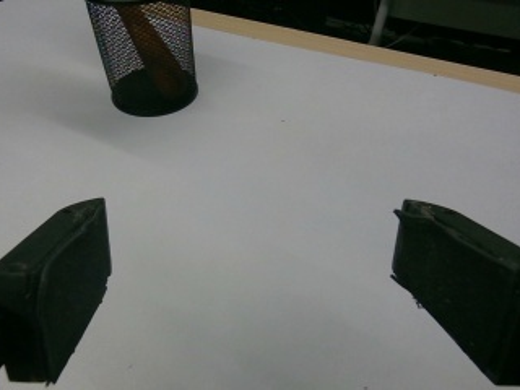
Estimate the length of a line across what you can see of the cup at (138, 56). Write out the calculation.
Physical span ~ 7.3 cm
Opposite edges: (103, 60), (192, 52)
Apparent span = sqrt((192 - 103)**2 + (60 - 52)**2) = 89 px
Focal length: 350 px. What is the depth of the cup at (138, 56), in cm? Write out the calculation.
Depth = focal length * physical span / apparent span = 350 * 7.3 / 89 = 28.7 cm
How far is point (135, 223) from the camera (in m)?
0.23
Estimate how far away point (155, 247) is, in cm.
21.6
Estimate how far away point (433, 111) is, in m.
0.31
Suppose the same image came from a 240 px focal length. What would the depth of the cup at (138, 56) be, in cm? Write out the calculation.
Depth = focal length * physical span / apparent span = 240 * 7.3 / 89 = 19.7 cm
